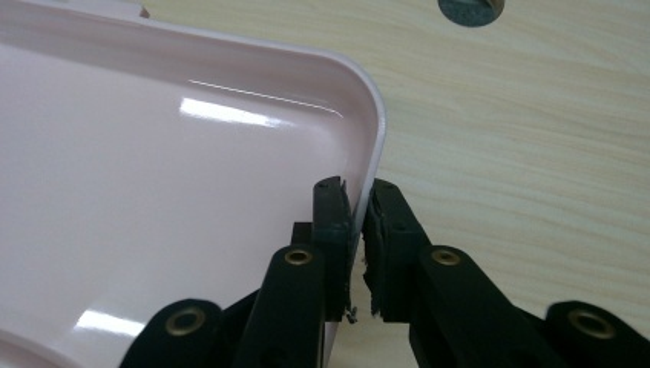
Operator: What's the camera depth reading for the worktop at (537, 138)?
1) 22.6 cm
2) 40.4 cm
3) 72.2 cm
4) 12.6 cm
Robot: 1) 22.6 cm
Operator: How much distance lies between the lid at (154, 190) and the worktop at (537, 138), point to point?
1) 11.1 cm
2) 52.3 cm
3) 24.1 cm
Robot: 3) 24.1 cm
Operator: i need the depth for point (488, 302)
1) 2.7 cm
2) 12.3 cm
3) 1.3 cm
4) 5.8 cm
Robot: 4) 5.8 cm
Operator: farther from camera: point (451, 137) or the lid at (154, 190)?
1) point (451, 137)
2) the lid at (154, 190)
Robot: 1) point (451, 137)
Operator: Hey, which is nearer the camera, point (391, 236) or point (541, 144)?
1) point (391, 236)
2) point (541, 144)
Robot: 1) point (391, 236)
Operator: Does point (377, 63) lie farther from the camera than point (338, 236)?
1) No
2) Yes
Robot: 2) Yes
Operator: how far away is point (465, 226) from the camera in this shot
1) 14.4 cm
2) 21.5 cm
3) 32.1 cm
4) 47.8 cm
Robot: 2) 21.5 cm
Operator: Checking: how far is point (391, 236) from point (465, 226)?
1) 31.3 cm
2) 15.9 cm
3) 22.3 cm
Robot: 2) 15.9 cm
